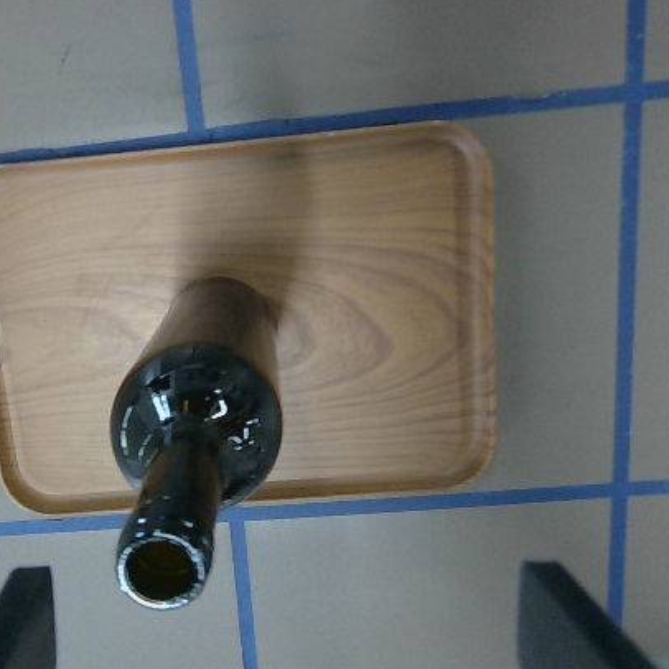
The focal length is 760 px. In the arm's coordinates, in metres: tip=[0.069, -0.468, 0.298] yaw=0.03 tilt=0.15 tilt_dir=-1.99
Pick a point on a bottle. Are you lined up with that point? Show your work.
Bottle: pixel (196, 422)
Going straight down, the gripper lands at: (275, 285)
Offset right in the picture ~ -0.030 m
Offset up in the picture ~ -0.016 m
Picture right, in the arm's axes = (cos(yaw), sin(yaw)) = (cos(0.03), sin(0.03)) = (1.000, 0.030)
Picture up, in the arm's axes = (-sin(yaw), cos(yaw)) = (-0.030, 1.000)
Move = offset right * picture right + offset up * picture up = -0.030 * (1.000, 0.030) + (-0.016) * (-0.030, 1.000) = (-0.030, -0.017) m
Goal = tip + move = (0.069, -0.468) + (-0.030, -0.017) = (0.039, -0.485) m
Length of the move = sqrt((-0.030)**2 + (-0.017)**2) = 0.034 m
Lined up (within 0.02 m)? 0.034 >= 0.02, so no
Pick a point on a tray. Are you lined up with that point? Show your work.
Tray: pixel (361, 228)
Going straight down, the gripper lands at: (275, 285)
Offset right in the picture ~ 0.050 m
Offset up in the picture ~ 0.034 m
Picture right, in the arm's axes = (cos(yaw), sin(yaw)) = (cos(0.03), sin(0.03)) = (1.000, 0.030)
Picture up, in the arm's axes = (-sin(yaw), cos(yaw)) = (-0.030, 1.000)
Move = offset right * picture right + offset up * picture up = 0.050 * (1.000, 0.030) + 0.034 * (-0.030, 1.000) = (0.049, 0.036) m
Goal = tip + move = (0.069, -0.468) + (0.049, 0.036) = (0.118, -0.432) m
Length of the move = sqrt(0.049**2 + 0.036**2) = 0.061 m
Lined up (within 0.02 m)? 0.061 >= 0.02, so no
